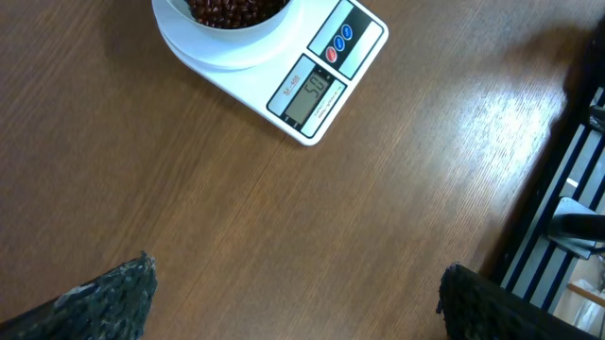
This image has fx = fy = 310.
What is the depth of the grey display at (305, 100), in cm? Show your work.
Actual size ~ 5.1 cm
Edges: (293, 118), (322, 77)
Size in pixels = sqrt((322 - 293)**2 + (118 - 77)**2) = 50 px
Distance = focal length * actual size / size in pixels = 310 * 5.1 / 50 = 31.6 cm
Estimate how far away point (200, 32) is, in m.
0.282
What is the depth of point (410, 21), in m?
0.338
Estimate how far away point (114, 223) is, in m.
0.306
